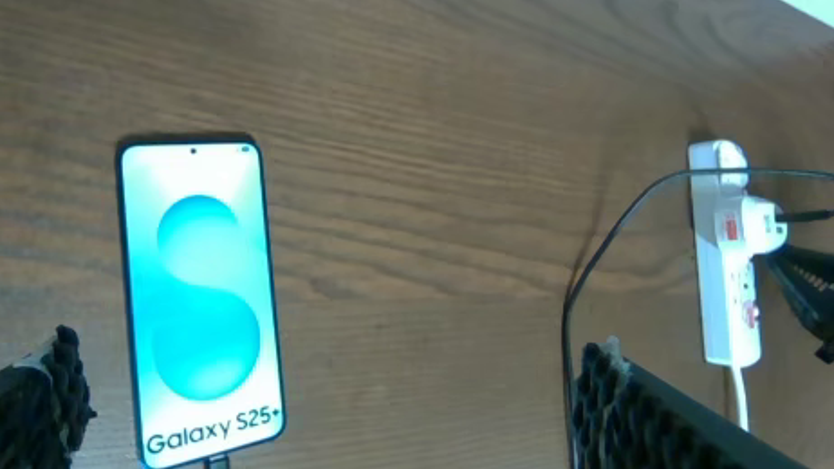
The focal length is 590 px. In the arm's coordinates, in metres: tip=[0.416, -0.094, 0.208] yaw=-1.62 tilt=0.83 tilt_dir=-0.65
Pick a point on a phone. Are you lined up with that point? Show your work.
Phone: pixel (190, 177)
Going straight down, the gripper lands at: (94, 322)
Gap right in the picture ≈ 0.039 m
Gap up in the picture ≈ 0.072 m
Picture right, in the arm's axes = (cos(yaw), sin(yaw)) = (cos(-1.62), sin(-1.62)) = (-0.049, -0.999)
Picture up, in the arm's axes = (-sin(yaw), cos(yaw)) = (0.999, -0.049)
Move = gap right · picture right + gap up · picture up = 0.039 · (-0.049, -0.999) + 0.072 · (0.999, -0.049) = (0.070, -0.042) m
New position = tip + move = (0.416, -0.094) + (0.070, -0.042) = (0.486, -0.136) m
Length of the move = √(0.070² + (-0.042)²) = 0.082 m
Lined up (within 0.02 m)? 0.082 ≥ 0.02, so no
